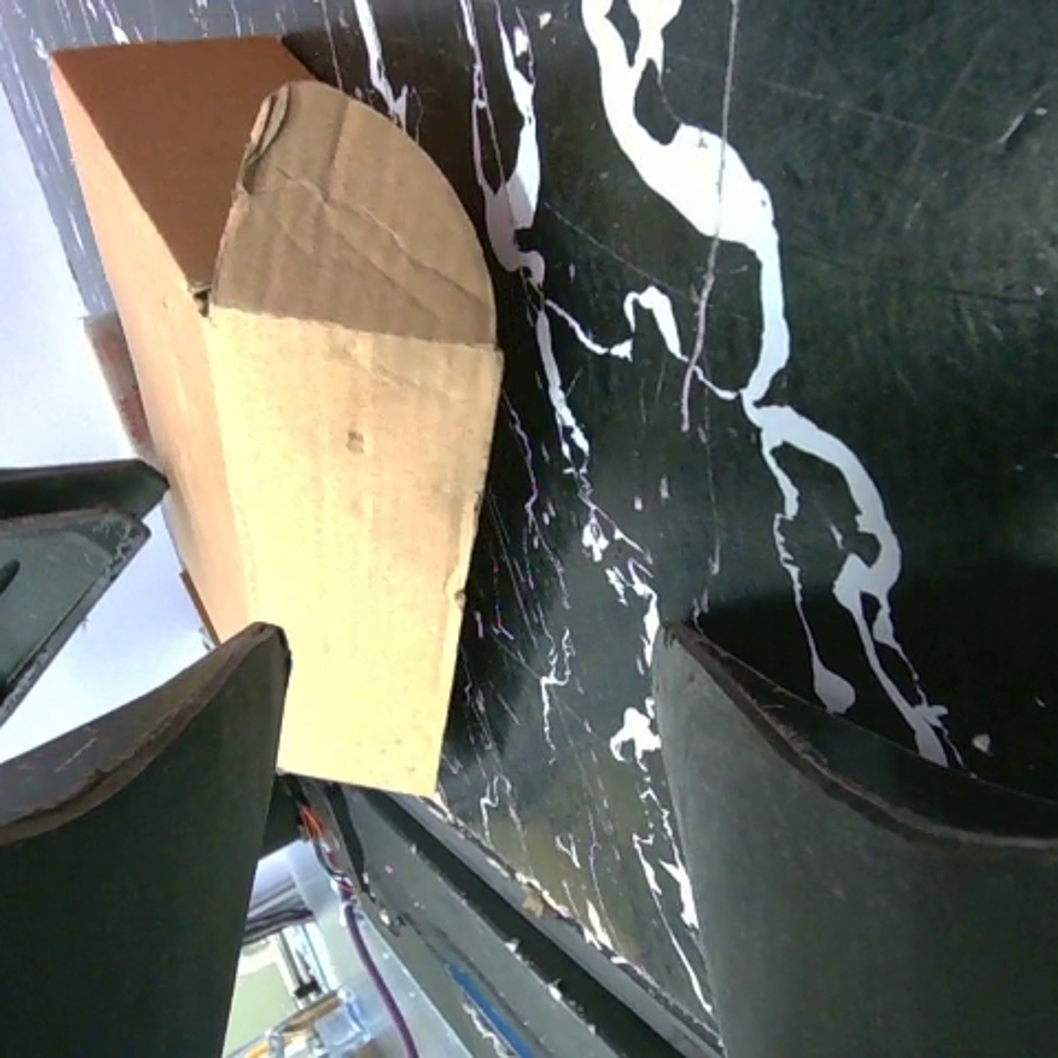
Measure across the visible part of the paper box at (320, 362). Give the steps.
Actual size ≈ 19.9 cm
Edge pixels: (234, 41), (434, 784)
Size in pixels = √((434 − 234)² + (784 − 41)²) = 769 px
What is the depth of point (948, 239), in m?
0.09
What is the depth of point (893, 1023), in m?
0.07
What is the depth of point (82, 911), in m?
0.07
